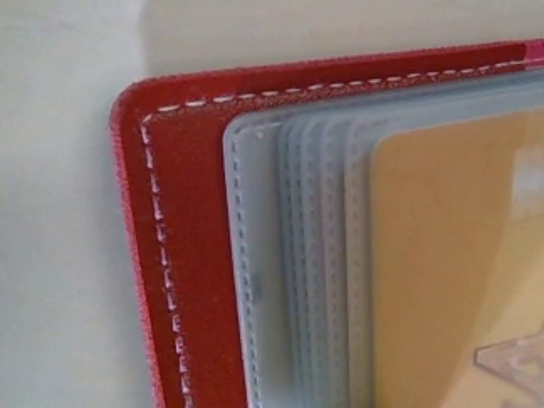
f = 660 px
The camera is separated from point 512,319 by 99 millimeters.
The distance between the camera and the credit cards at pixel 502,277 comes out to 95 millimeters.
Relative to the camera, point 383,266 sits at a depth of 87 millimeters.
Between point 427,36 and the credit cards at pixel 502,277, the distance is 37 millimeters.
The z-distance from the camera to point 454,153 is 86 millimeters.
From the lens, point 427,36 is about 90 millimeters away.
